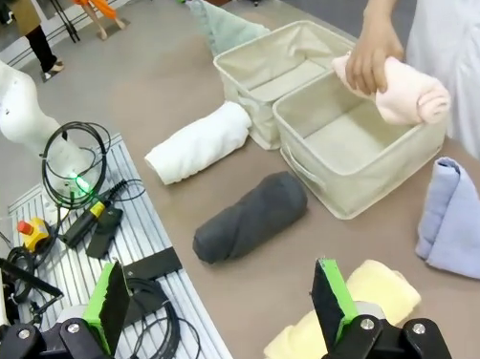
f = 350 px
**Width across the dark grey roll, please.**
8.2 centimeters.

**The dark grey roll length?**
21.3 centimeters.

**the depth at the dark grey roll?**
57.7 centimeters.

